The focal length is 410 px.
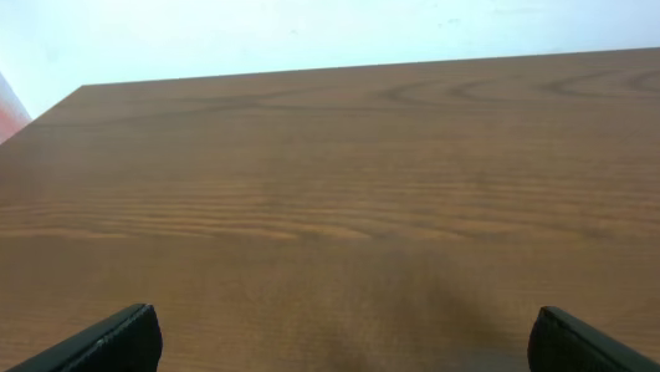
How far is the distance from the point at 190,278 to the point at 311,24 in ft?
1.42

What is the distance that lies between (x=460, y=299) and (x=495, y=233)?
70 mm

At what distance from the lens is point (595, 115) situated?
1.386ft

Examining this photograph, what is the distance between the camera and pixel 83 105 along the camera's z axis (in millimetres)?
631

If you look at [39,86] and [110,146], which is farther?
[39,86]

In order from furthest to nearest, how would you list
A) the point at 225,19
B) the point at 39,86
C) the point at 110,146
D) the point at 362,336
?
1. the point at 39,86
2. the point at 225,19
3. the point at 110,146
4. the point at 362,336

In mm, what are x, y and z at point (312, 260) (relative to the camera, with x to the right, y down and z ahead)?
(-13, 58, 317)

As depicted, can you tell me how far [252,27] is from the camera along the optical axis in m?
0.62

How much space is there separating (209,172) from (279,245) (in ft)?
0.48

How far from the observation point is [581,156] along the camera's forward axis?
0.37 metres

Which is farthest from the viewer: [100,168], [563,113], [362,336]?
[100,168]

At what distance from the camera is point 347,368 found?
24.5 cm

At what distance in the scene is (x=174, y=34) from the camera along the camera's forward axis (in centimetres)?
64.5

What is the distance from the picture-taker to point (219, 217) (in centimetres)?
37.4

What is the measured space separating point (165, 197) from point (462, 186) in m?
0.29

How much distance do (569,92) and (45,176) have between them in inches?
24.47

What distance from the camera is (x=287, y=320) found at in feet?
0.91

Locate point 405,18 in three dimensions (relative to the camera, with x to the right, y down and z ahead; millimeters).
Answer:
(110, -242, 577)

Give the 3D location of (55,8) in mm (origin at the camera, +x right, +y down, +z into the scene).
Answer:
(-439, -284, 648)

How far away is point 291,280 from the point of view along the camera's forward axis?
0.999ft

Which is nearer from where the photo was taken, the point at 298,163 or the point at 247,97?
the point at 298,163

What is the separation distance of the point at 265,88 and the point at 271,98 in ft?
0.12

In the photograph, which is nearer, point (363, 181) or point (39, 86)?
point (363, 181)
